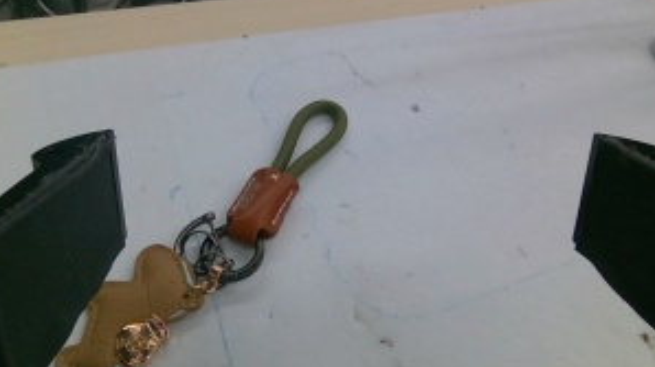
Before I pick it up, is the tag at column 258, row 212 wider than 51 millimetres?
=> No.
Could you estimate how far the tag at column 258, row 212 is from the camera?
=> 207 millimetres.
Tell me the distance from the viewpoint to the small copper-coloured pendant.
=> 175 millimetres.
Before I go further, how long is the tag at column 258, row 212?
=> 38 millimetres.
